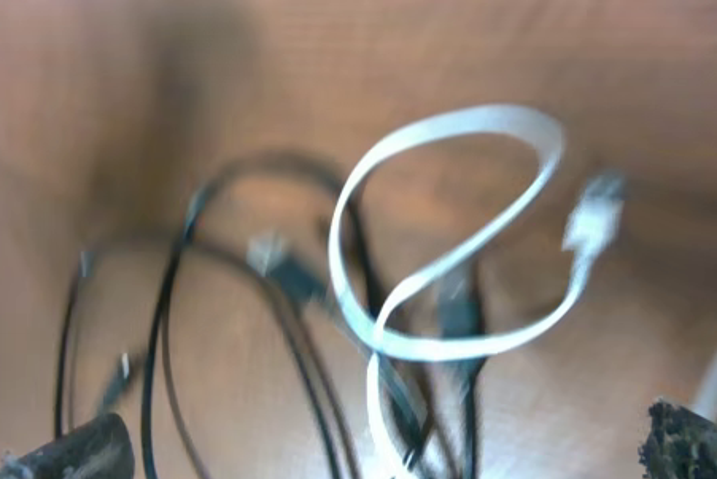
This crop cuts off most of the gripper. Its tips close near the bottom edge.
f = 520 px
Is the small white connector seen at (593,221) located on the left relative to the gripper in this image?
no
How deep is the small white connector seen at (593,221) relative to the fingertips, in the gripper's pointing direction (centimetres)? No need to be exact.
10 cm
